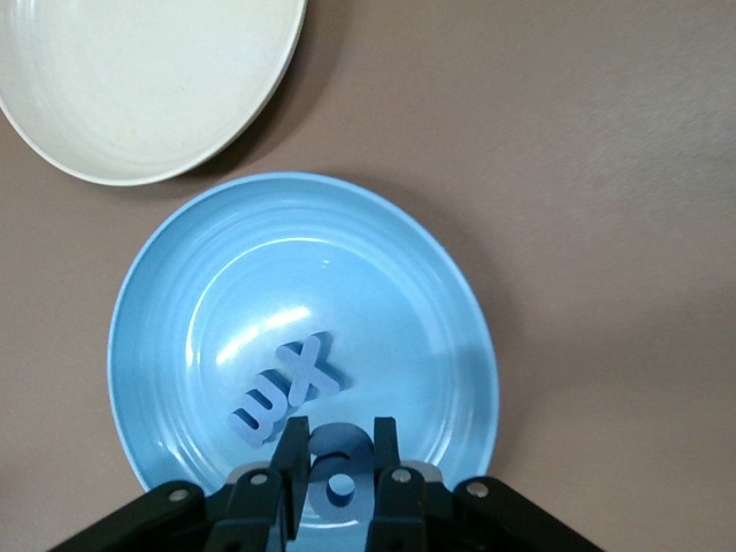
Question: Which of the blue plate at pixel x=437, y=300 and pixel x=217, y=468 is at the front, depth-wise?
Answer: The blue plate at pixel x=437, y=300

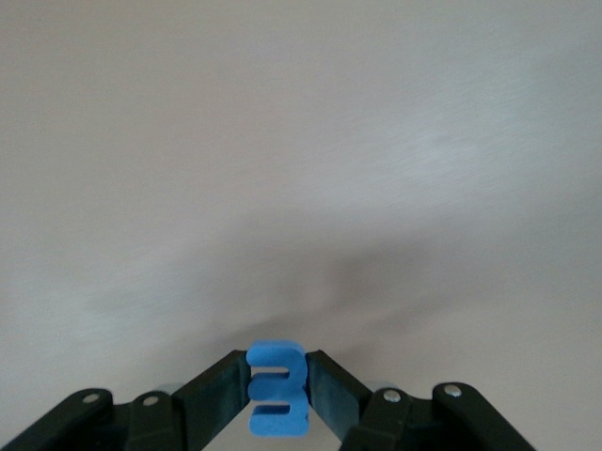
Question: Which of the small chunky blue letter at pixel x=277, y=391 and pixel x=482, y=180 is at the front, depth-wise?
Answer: The small chunky blue letter at pixel x=277, y=391

